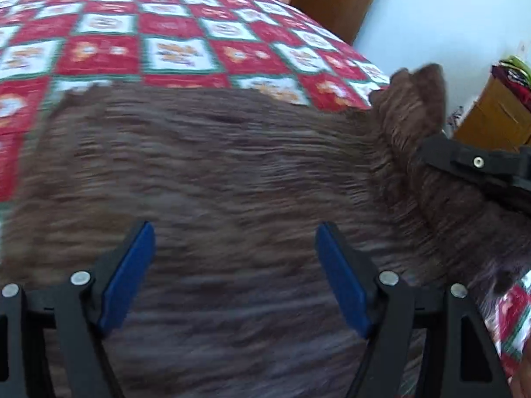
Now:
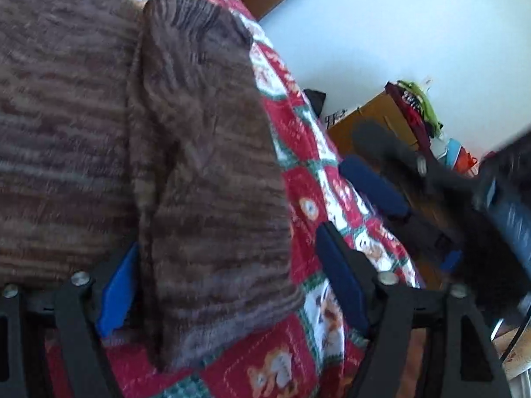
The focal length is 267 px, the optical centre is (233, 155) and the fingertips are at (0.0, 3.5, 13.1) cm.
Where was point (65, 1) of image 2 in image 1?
[234, 130]
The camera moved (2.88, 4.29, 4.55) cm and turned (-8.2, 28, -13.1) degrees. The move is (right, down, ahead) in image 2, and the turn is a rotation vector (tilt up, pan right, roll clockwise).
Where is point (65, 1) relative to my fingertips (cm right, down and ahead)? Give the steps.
Same point in image 1: (234, 130)
Lens distortion: too large to triangulate
Depth ≈ 13.6 cm
Right of the camera ≈ -11.8 cm
Down from the camera ≈ -10.8 cm
From the fingertips = (right, down, depth) - fingertips = (-11.8, -10.8, 13.6) - (0.0, 3.5, 13.1) = (-11.8, -14.3, 0.5) cm
Between the fingers? no
